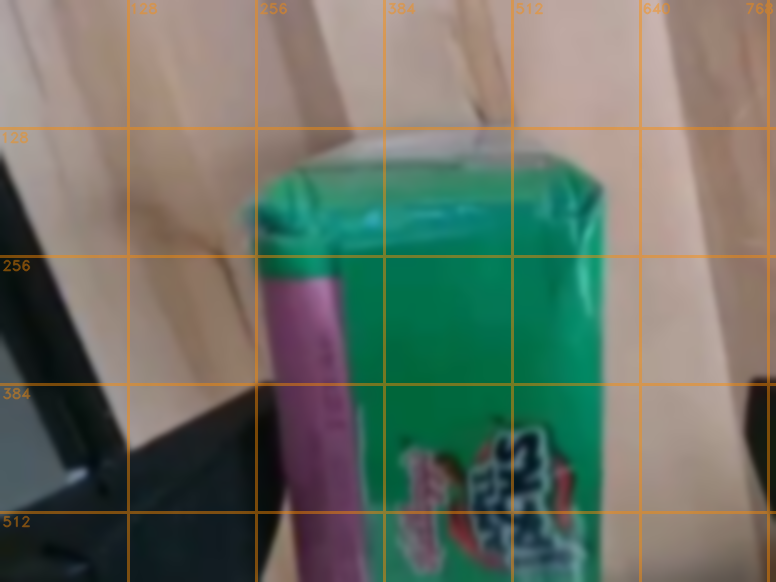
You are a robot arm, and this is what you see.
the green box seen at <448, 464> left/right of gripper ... Left
